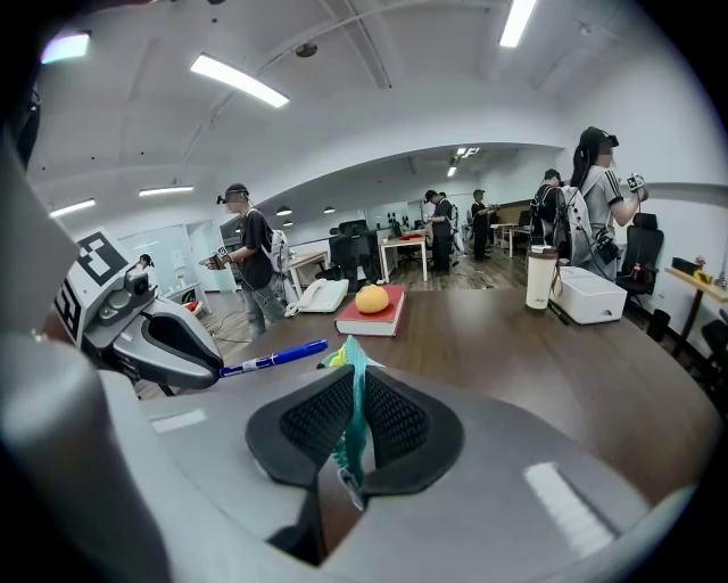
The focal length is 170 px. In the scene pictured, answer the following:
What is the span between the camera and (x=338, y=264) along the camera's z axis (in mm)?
2174

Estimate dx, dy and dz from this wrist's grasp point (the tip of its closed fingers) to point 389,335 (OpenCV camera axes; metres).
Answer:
(0.079, 0.082, 0.339)

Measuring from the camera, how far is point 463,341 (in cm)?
36.5

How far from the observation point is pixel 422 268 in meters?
3.922

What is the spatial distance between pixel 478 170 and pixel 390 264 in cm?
475.4

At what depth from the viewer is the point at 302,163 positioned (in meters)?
2.823

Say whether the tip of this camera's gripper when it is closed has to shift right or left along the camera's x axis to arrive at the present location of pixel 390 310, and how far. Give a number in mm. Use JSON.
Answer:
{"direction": "right", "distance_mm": 87}

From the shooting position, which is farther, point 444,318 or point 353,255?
point 353,255

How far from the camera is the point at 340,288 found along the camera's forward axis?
74.4 centimetres

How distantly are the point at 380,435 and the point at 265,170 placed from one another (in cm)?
450.0

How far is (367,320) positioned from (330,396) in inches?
15.08

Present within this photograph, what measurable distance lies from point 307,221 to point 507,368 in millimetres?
6056

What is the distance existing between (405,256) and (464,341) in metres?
4.355

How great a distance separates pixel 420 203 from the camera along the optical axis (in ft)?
17.012

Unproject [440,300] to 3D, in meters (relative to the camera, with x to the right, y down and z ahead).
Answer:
(0.286, 0.055, 0.596)

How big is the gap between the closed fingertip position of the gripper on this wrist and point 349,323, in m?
0.378

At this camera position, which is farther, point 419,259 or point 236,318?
point 419,259

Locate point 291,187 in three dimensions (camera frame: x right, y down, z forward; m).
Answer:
(-1.453, -1.998, 3.078)

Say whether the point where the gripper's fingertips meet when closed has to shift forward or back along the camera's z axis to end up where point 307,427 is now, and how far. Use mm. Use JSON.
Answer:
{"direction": "back", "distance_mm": 44}

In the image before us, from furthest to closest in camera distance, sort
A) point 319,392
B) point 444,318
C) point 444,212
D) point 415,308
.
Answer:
point 444,212 → point 415,308 → point 444,318 → point 319,392

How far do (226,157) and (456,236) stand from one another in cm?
559.9

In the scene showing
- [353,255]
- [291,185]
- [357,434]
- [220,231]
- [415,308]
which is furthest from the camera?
[220,231]

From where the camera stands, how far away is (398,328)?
1.563 ft

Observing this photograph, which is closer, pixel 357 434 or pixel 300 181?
pixel 357 434

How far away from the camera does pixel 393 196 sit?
17.481 feet

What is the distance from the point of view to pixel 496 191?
4.044m

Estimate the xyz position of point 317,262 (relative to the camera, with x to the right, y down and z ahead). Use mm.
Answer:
(-827, -416, 3074)
